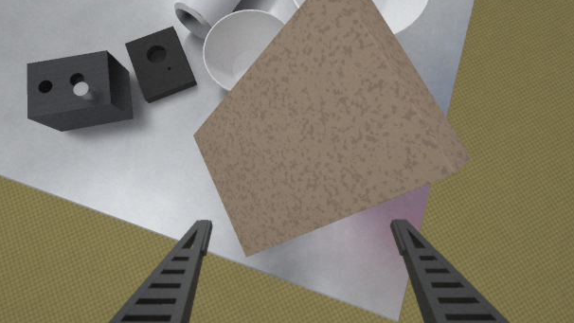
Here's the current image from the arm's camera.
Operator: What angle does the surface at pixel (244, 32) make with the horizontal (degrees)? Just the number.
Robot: 51
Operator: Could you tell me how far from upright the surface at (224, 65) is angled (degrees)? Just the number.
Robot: 46
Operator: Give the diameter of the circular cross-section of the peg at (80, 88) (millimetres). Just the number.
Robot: 14
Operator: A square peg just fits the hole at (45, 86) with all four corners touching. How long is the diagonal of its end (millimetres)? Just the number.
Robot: 15
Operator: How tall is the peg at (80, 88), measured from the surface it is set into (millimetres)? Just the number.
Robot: 15
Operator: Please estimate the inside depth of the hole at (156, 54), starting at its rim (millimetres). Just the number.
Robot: 10
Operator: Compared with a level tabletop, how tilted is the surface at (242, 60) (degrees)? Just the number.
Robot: 1
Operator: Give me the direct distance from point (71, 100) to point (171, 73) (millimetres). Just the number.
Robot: 105
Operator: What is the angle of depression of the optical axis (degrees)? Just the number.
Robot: 79
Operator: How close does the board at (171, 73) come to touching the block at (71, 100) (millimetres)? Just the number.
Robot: 9
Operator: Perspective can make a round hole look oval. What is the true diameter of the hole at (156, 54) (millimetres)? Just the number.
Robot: 24
